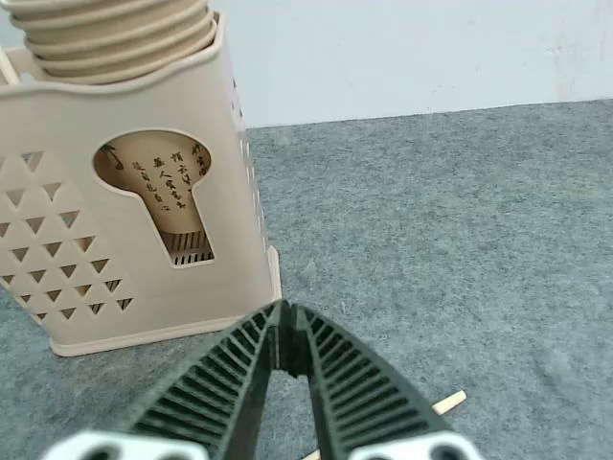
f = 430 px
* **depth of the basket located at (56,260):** 21.1cm
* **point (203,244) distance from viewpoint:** 22.2cm
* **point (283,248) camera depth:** 31.1cm
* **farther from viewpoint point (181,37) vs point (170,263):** Point (170,263)
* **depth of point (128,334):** 25.5cm
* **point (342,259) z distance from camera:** 29.6cm
